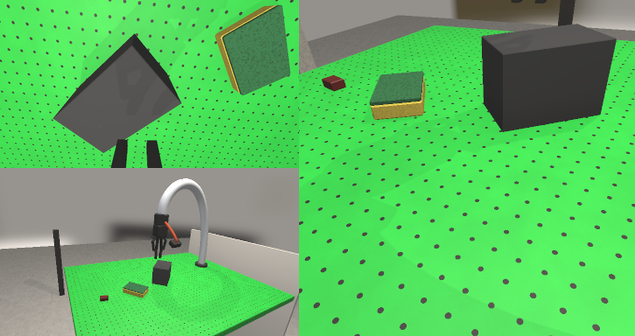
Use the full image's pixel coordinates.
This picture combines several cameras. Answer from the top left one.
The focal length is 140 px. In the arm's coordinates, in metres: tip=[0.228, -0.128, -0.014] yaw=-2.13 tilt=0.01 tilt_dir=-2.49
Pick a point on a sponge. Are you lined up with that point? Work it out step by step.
Sponge: at (255, 50)
Going straight down, the gripper lands at: (137, 121)
Gap right in the picture ≈ 0.160 m
Gap up in the picture ≈ 0.074 m
Picture right, in the arm's axes = (cos(yaw), sin(yaw)) = (cos(-2.13), sin(-2.13)) = (-0.531, -0.848)
Picture up, in the arm's axes = (-sin(yaw), cos(yaw)) = (0.848, -0.531)
Move = gap right × picture right + gap up × picture up = 0.160 × (-0.531, -0.848) + 0.074 × (0.848, -0.531) = (-0.022, -0.175) m
Target = tip + move = (0.228, -0.128) + (-0.022, -0.175) = (0.206, -0.303) m
Distance to move = √((-0.022)² + (-0.175)²) = 0.176 m
Lined up (within 0.02 m)? 0.176 ≥ 0.02, so no
